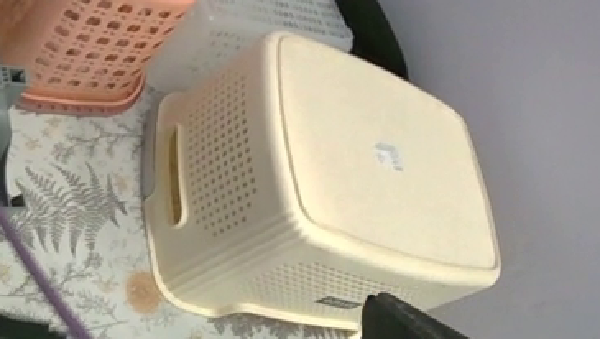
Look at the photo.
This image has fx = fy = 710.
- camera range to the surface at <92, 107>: 747 millimeters
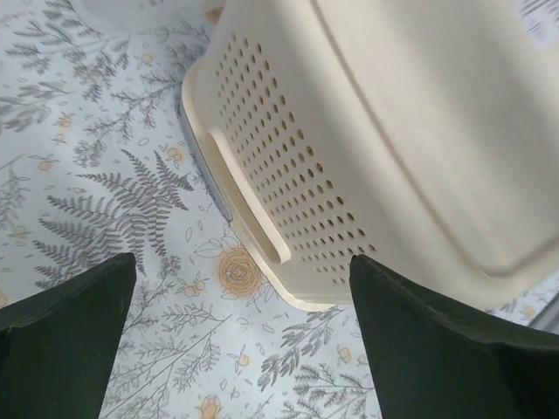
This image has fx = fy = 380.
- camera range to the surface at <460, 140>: 187 millimeters
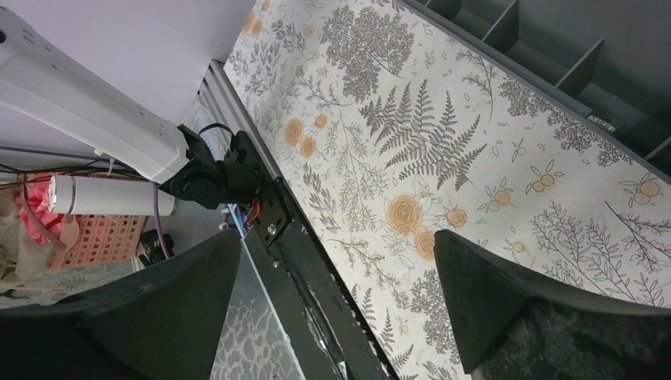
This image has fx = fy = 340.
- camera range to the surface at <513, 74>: 186 millimeters
